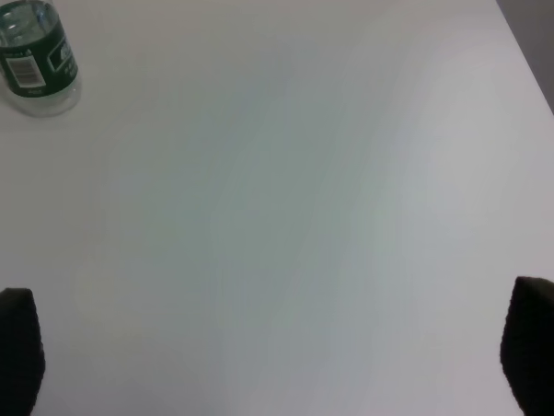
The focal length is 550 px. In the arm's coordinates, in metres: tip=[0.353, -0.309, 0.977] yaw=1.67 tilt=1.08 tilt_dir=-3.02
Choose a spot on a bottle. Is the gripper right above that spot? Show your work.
Bottle: at (11, 8)
Where the gripper would land: below the image
Error right in the image ≈ -0.176 m
Error up in the image ≈ 0.294 m
Image right, in the arm's axes = (cos(yaw), sin(yaw)) = (cos(1.67), sin(1.67)) = (-0.099, 0.995)
Image up, in the arm's axes = (-sin(yaw), cos(yaw)) = (-0.995, -0.099)
Move = error right · image right + error up · image up = -0.176 · (-0.099, 0.995) + 0.294 · (-0.995, -0.099) = (-0.275, -0.204) m
Target = tip + move = (0.353, -0.309) + (-0.275, -0.204) = (0.078, -0.513) m
Distance to move = √((-0.275)² + (-0.204)²) = 0.342 m
Lined up (within 0.02 m)? 0.342 ≥ 0.02, so no
